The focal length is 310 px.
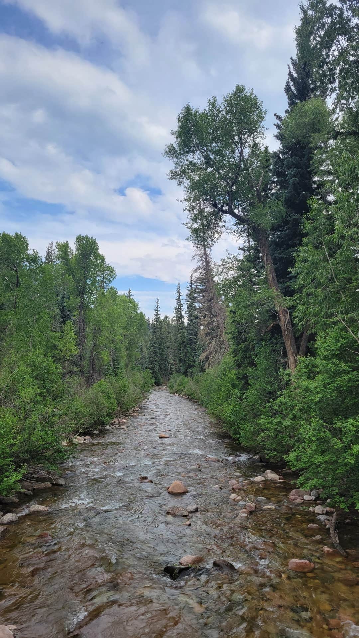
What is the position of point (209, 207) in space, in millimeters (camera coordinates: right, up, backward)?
(1499, 5557, -15445)

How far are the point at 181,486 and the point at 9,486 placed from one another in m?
3.79

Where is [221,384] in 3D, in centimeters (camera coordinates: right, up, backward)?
(222, -343, -1627)

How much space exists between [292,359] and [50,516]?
893 centimetres

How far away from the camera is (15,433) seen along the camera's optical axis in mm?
7051

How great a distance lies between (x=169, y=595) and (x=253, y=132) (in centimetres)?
1616

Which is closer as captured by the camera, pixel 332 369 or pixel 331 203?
pixel 332 369

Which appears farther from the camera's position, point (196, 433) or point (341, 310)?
point (196, 433)

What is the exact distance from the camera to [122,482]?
802 centimetres

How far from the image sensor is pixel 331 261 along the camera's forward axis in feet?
24.8

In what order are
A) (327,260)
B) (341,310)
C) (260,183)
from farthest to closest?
1. (260,183)
2. (327,260)
3. (341,310)

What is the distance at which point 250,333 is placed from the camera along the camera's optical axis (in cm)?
1395

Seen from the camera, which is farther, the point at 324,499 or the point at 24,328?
the point at 24,328

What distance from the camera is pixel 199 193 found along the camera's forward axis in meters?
14.5

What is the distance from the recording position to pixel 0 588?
387 centimetres

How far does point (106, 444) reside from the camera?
1216 centimetres

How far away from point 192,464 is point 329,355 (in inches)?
232

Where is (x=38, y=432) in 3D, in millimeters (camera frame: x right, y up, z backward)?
(-3261, -2631, -7164)

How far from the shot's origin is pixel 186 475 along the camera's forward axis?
868cm

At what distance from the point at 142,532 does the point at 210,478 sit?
3.36 meters

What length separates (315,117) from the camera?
1259cm

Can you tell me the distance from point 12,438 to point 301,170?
13.7 meters

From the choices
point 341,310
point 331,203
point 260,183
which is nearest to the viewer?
point 341,310
